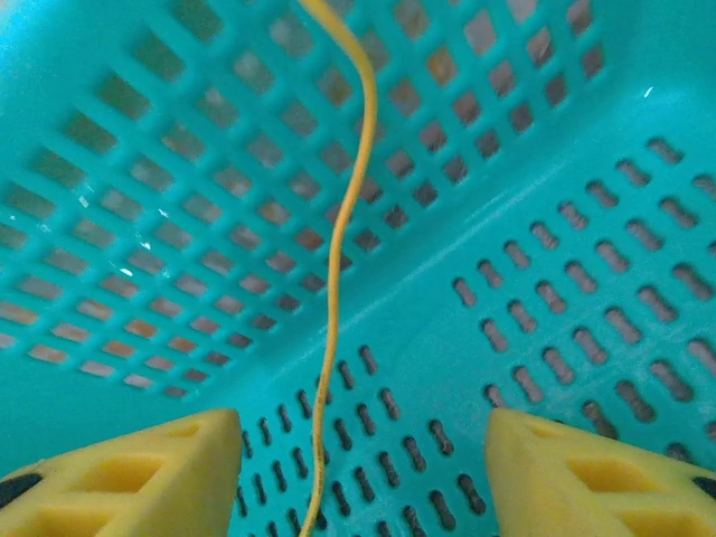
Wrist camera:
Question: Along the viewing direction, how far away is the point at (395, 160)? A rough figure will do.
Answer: About 12 centimetres.

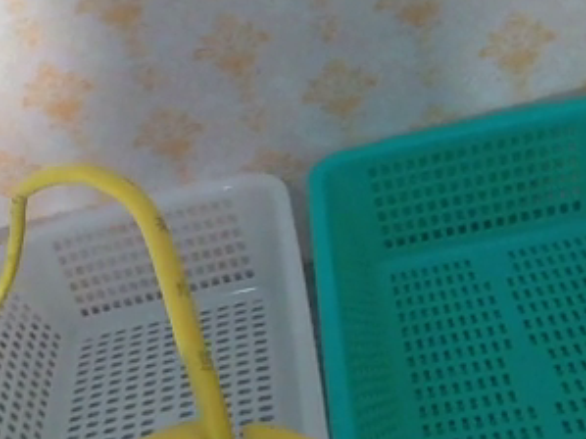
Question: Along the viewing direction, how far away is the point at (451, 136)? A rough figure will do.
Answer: About 62 centimetres.

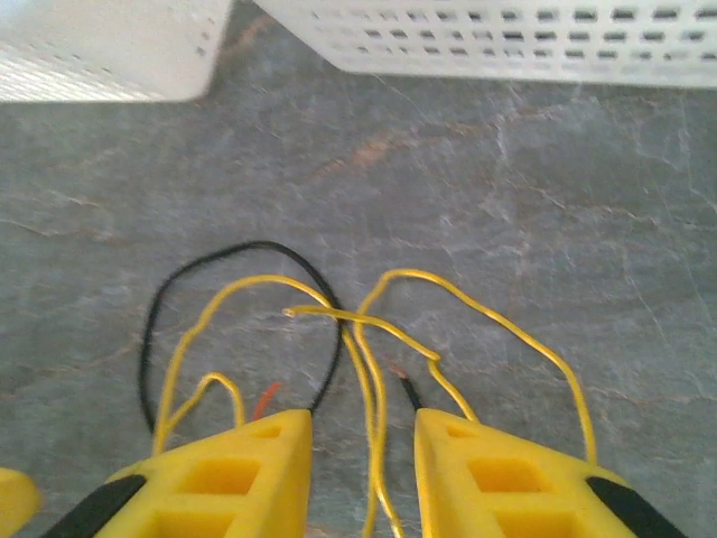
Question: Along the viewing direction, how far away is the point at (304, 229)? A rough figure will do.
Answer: About 21 centimetres.

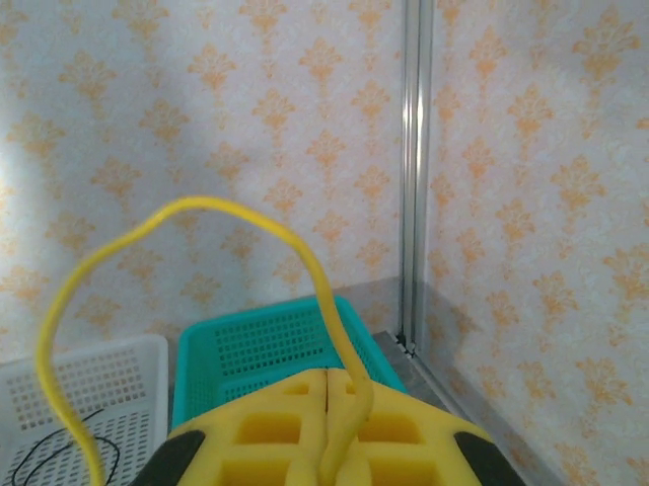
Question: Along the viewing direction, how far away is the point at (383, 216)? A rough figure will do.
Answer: About 66 centimetres.

